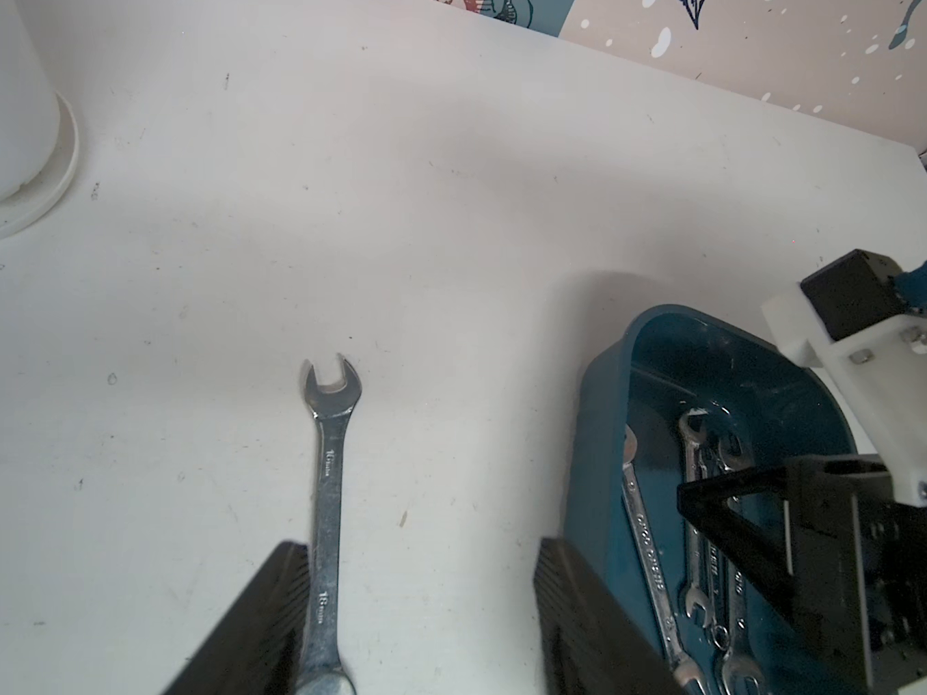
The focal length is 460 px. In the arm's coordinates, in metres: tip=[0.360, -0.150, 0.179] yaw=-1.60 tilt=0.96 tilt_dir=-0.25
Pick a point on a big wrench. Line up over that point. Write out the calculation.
Big wrench: pixel (737, 668)
Going straight down, the gripper lands at: (332, 545)
Error right in the picture ≈ 0.238 m
Error up in the picture ≈ -0.062 m
Picture right, in the arm's axes = (cos(yaw), sin(yaw)) = (cos(-1.60), sin(-1.60)) = (-0.029, -1.000)
Picture up, in the arm's axes = (-sin(yaw), cos(yaw)) = (1.000, -0.029)
Move = error right · picture right + error up · picture up = 0.238 · (-0.029, -1.000) + (-0.062) · (1.000, -0.029) = (-0.069, -0.236) m
Target = tip + move = (0.360, -0.150) + (-0.069, -0.236) = (0.291, -0.386) m
Length of the move = √((-0.069)² + (-0.236)²) = 0.246 m
Lined up before moving (within 0.02 m)? 0.246 ≥ 0.02, so no
